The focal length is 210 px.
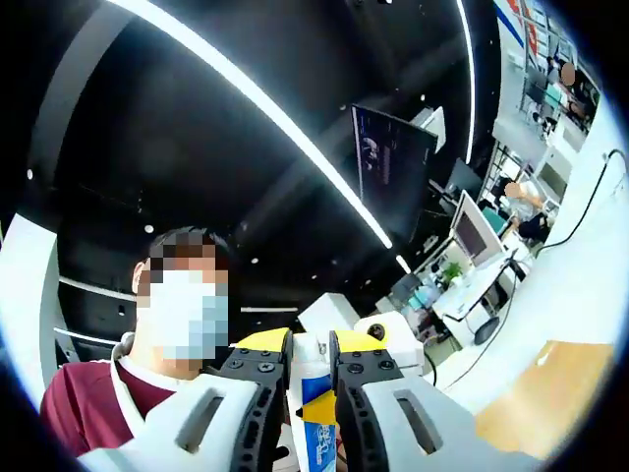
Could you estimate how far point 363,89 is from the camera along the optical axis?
2137 mm

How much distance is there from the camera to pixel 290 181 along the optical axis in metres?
2.533

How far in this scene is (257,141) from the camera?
6.779 ft

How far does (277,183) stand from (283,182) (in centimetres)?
8.9

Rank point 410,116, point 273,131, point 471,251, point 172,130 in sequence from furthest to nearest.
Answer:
point 410,116 → point 273,131 → point 172,130 → point 471,251

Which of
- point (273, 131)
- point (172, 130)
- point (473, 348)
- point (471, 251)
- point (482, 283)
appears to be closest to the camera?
point (473, 348)

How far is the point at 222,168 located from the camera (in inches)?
82.77

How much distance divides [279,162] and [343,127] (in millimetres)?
964

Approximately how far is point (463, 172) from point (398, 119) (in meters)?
1.665

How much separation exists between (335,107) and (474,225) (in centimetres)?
229.6

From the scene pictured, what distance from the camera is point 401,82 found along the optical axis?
215.7 cm

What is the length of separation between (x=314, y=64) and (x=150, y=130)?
6.068 feet

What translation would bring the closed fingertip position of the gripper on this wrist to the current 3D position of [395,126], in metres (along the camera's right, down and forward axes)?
(0.279, -0.440, 0.475)

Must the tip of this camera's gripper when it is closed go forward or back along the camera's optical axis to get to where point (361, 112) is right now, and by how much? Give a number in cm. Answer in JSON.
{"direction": "forward", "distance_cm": 55.6}

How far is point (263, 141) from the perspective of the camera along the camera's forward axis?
6.867ft

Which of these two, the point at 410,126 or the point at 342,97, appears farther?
the point at 342,97

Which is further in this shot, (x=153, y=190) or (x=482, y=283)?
(x=153, y=190)

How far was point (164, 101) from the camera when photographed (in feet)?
4.112

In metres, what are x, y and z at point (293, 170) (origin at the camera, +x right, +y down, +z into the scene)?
(-0.233, -0.846, 2.536)

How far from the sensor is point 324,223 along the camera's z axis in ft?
10.811

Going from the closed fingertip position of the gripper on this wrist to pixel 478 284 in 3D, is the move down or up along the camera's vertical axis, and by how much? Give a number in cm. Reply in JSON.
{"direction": "down", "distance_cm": 11.1}

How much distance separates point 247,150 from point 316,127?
91.6cm

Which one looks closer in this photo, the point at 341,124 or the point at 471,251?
the point at 471,251

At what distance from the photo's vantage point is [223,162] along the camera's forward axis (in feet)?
6.760

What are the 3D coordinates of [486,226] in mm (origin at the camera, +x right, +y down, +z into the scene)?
(564, -34, 490)

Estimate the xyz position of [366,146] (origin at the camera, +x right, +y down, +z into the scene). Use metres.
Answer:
(0.233, -0.390, 0.806)

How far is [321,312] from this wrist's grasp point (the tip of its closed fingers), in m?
4.416
